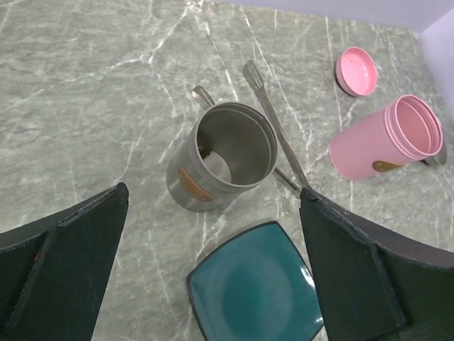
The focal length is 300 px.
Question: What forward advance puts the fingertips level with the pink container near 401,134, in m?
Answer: 0.241 m

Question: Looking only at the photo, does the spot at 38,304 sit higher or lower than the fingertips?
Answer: lower

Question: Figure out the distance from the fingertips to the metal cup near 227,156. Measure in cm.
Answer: 32.3 cm

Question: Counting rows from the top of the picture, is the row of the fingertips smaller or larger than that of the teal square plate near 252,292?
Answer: smaller

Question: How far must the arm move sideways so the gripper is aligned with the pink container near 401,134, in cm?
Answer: 27.2 cm to the right

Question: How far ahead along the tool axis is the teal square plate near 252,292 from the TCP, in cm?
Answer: 4.5 cm

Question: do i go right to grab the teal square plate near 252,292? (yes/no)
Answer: yes

